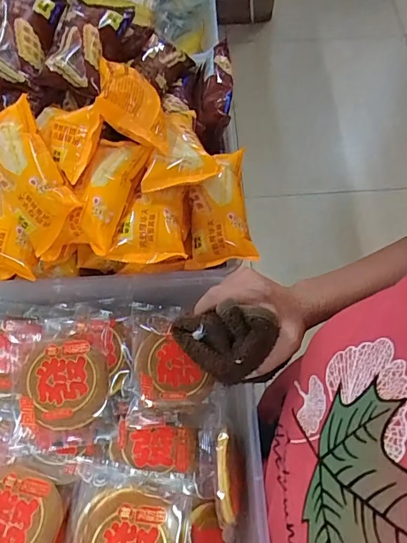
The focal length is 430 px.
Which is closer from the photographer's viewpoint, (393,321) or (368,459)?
(368,459)

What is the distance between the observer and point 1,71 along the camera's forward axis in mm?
373

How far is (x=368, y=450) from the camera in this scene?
0.243 metres

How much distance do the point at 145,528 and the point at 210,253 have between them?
23.0cm

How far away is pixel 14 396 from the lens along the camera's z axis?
37.4 cm

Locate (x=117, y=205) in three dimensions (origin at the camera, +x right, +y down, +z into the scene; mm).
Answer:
(-73, -56, 368)

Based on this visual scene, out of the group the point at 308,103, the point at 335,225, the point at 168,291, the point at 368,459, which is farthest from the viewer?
the point at 335,225

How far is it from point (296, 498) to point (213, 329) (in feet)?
0.416

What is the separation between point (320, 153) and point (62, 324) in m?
0.726

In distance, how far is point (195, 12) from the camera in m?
0.382

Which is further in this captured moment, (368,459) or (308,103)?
(308,103)

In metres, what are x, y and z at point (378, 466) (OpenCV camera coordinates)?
(0.095, 0.106, 0.235)

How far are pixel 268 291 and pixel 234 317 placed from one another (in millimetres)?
48

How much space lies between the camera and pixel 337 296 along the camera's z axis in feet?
1.204

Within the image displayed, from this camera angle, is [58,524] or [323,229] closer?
[58,524]

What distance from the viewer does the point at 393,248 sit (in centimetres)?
37.7

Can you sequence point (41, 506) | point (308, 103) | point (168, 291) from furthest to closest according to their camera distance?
point (308, 103) > point (168, 291) > point (41, 506)

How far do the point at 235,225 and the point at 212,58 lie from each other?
143 mm

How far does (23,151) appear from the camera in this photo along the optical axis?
33.9 cm

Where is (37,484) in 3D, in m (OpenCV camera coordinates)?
(-0.133, 0.171, 0.349)

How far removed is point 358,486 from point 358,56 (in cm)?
63.7

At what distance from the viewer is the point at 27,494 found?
0.343m

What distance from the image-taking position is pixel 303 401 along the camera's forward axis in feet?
1.015
